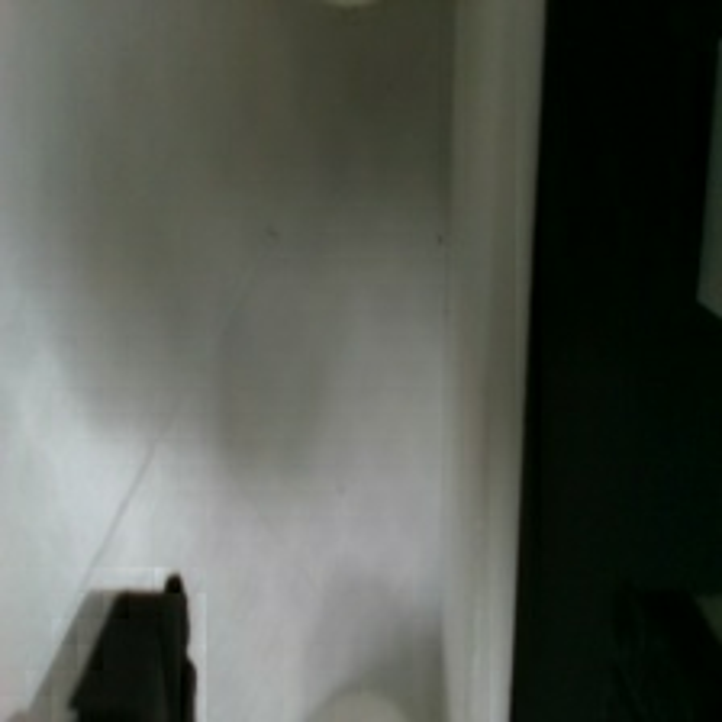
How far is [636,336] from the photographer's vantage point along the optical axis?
0.106 m

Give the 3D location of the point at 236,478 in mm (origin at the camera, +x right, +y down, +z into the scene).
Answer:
(-27, 14, 106)

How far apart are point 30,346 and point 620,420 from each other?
0.393 ft

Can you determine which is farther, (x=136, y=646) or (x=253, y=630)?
(x=253, y=630)

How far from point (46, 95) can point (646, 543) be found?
0.130 meters

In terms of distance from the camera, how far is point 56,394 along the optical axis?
101 millimetres

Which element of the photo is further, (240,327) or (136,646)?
(240,327)

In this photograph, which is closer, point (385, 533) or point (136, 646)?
point (136, 646)

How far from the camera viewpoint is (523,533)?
0.099m

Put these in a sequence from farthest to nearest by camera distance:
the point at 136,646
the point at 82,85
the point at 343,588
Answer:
the point at 343,588
the point at 82,85
the point at 136,646

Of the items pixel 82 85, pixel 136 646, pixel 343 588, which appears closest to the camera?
pixel 136 646

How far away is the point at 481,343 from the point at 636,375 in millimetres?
36

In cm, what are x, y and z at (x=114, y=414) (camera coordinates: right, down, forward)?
(-5.0, 0.7, 10.2)

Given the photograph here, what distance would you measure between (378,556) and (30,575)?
0.073 meters

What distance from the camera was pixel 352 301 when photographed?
10.1cm

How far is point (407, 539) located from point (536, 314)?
0.040m

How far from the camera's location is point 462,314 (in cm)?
10.2

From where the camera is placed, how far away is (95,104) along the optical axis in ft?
0.301

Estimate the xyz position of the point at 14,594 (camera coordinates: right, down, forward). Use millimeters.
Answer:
(-74, 28, 107)

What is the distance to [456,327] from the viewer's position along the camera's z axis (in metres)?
0.103

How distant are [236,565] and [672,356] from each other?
95mm

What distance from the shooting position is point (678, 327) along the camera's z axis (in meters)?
0.106

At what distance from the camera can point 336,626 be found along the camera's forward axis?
0.373 ft
